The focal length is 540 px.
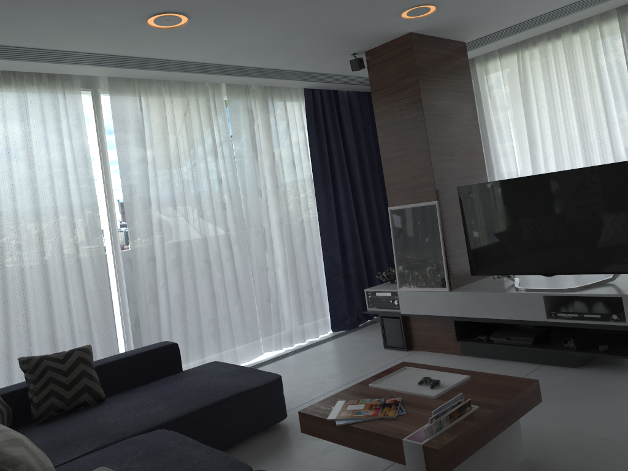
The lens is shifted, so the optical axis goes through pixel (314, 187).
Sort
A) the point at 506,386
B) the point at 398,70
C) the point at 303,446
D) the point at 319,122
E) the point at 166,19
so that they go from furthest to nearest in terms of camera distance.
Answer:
the point at 319,122 → the point at 398,70 → the point at 166,19 → the point at 303,446 → the point at 506,386

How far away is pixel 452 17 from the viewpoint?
13.4ft

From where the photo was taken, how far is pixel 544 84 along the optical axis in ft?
16.4

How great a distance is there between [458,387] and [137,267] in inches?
107

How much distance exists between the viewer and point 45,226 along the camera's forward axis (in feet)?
13.0

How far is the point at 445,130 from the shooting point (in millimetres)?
4418

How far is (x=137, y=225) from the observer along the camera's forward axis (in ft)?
14.3

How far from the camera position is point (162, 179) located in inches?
180

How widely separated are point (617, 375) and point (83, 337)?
3.64m

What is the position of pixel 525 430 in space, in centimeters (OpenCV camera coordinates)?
(108, 124, 277)

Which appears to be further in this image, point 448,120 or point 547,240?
point 448,120

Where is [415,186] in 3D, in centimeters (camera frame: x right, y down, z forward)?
(82, -1, 436)

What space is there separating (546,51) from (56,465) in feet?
16.0

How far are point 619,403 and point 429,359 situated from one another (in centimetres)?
148

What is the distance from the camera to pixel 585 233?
3.56 metres

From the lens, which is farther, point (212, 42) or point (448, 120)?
point (448, 120)

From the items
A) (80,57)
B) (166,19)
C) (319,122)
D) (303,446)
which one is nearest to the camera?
(303,446)

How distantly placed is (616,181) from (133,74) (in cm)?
357

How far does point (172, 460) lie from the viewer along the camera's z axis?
7.46 feet

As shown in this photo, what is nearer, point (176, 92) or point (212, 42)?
point (212, 42)

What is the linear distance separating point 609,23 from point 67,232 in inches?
185

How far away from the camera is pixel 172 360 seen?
3.75 meters

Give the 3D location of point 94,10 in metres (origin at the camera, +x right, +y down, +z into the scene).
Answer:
(-1.23, -0.99, 3.03)
